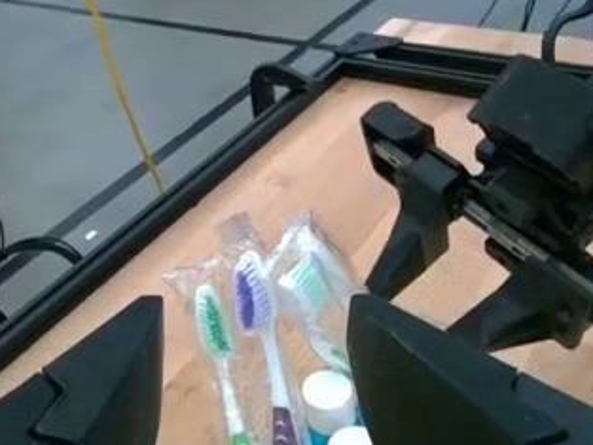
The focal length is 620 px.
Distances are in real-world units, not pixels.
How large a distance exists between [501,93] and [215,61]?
2724 mm

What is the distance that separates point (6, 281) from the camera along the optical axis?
166.8cm

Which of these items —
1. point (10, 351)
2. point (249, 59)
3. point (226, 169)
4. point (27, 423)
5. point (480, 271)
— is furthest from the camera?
point (249, 59)

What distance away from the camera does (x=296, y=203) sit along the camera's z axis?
0.555 metres

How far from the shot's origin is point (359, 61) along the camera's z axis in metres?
0.726

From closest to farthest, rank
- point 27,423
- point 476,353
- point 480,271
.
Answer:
point 27,423
point 476,353
point 480,271

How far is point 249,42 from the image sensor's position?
2993 mm

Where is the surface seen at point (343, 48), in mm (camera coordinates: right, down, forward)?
(53, -209, 750)

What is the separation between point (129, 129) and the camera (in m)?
2.429

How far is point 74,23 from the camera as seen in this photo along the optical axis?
348.2cm

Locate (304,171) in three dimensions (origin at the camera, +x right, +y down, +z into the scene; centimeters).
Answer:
(0.5, -4.9, 59.2)

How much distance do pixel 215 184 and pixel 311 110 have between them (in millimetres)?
162

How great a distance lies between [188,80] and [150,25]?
80.5 centimetres

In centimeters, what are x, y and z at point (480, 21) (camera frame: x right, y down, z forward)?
(81.8, -91.6, 293.4)

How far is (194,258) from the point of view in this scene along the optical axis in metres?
0.506

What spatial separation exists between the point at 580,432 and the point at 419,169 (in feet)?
0.812

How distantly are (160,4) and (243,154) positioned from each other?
3.267 m

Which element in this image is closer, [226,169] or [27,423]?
[27,423]

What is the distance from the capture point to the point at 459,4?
311.8 centimetres

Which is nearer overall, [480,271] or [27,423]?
[27,423]

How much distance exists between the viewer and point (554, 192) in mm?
274

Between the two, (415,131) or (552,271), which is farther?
(415,131)

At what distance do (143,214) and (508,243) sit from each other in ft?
1.076
